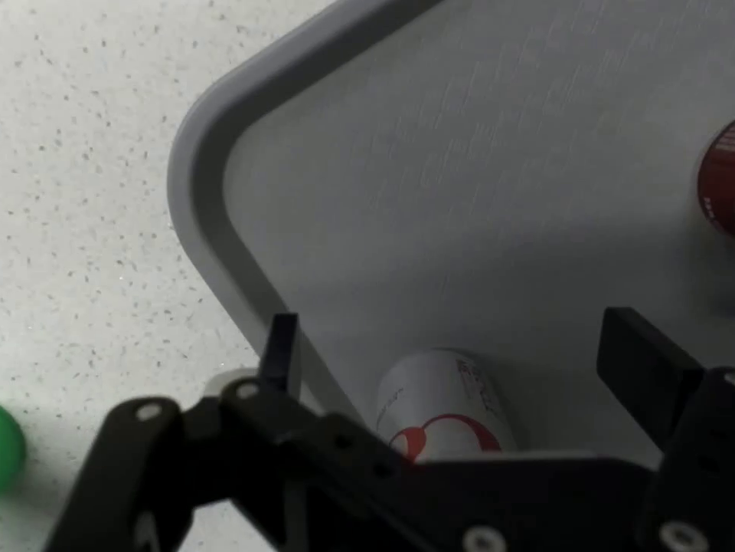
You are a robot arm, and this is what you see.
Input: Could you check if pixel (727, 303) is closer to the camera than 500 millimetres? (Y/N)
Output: Y.
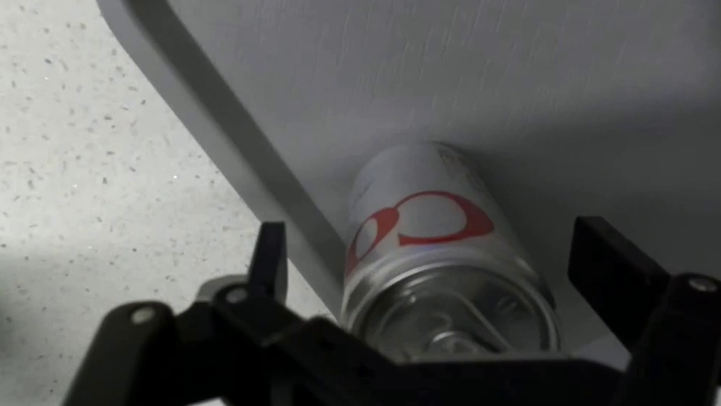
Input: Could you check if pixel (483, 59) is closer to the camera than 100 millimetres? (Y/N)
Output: N.
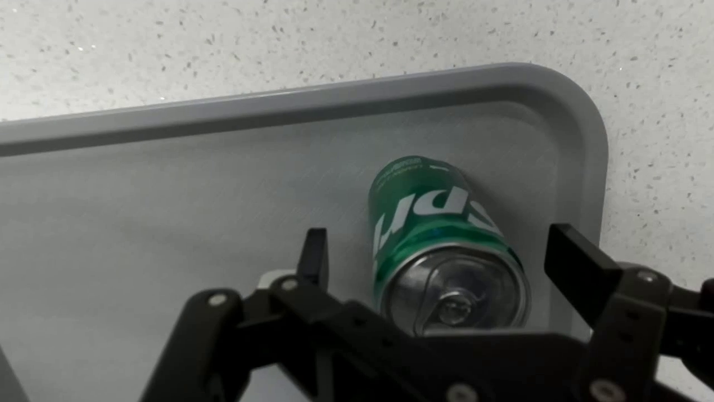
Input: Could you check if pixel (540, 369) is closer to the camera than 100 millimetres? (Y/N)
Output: Y.
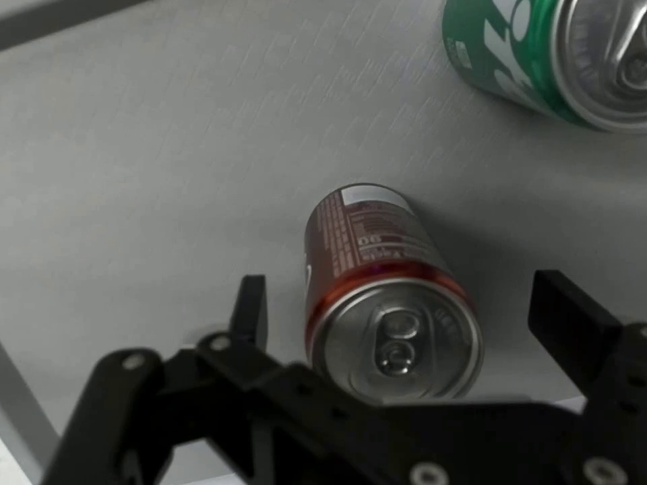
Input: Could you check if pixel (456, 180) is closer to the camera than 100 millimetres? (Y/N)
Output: N.
